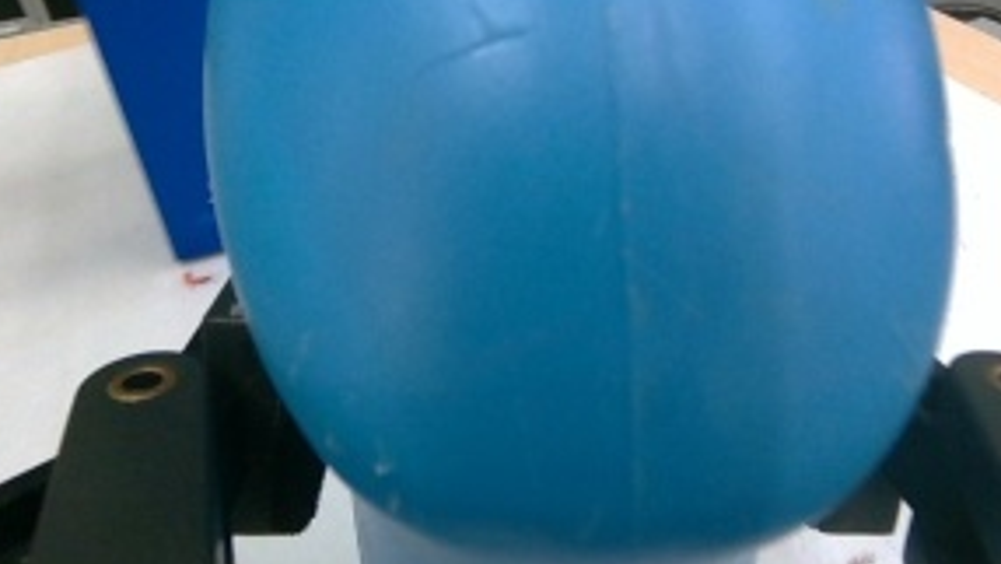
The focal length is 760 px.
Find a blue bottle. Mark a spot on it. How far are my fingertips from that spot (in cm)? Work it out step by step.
Where the fingertips would meet: at (521, 246), depth: about 11.2 cm
Blue bottle: at (579, 117), depth: about 4.9 cm
Forward = object depth - fingertip depth = 4.9 - 11.2 = -6.3 cm
Right of the fingertips: about -0.1 cm
Down from the fingertips: about -1.2 cm
Distance = sqrt(forward^2 + right^2 + down^2) = sqrt((-6.3)^2 + (-0.1)^2 + (-1.2)^2) = 6.4 cm
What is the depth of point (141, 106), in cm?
24.4
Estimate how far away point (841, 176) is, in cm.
5.3
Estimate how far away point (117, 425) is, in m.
0.07
